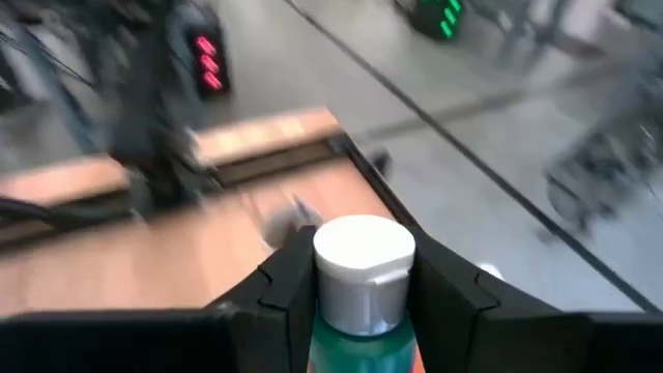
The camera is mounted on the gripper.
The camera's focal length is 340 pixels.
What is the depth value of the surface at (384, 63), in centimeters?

291.4 cm.

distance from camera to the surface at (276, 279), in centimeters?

7.0 cm.

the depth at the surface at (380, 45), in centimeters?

316.6 cm.

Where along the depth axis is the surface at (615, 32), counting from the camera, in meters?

3.605 m.

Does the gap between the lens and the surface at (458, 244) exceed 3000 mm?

Nope.

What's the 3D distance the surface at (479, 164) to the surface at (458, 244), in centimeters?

66.3 cm.

